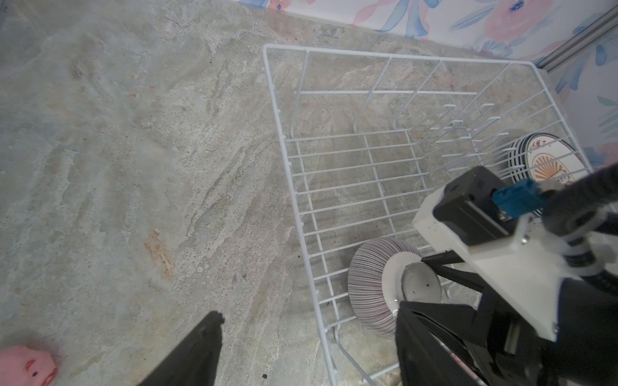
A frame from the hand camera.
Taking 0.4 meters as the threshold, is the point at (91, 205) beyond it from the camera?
no

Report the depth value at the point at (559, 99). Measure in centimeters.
The camera is 57 centimeters from the point at (559, 99).

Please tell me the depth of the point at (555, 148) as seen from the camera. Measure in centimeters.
I'd estimate 44 centimeters.

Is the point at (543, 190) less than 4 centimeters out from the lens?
no

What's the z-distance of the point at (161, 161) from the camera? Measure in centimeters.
That's 28 centimeters.

